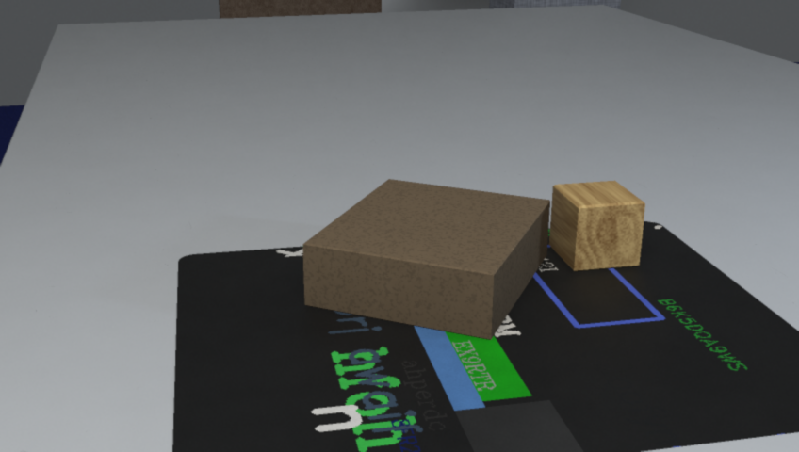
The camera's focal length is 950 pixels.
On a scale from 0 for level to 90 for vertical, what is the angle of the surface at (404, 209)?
roughly 0 deg

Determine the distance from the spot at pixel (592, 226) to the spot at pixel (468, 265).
roughly 11.8 centimetres

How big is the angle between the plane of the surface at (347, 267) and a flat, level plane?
roughly 90 deg

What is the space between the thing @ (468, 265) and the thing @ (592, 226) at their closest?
roughly 0.7 centimetres

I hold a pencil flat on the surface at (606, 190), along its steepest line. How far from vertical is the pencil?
roughly 90 deg

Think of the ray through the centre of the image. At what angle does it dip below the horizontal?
roughly 21 deg

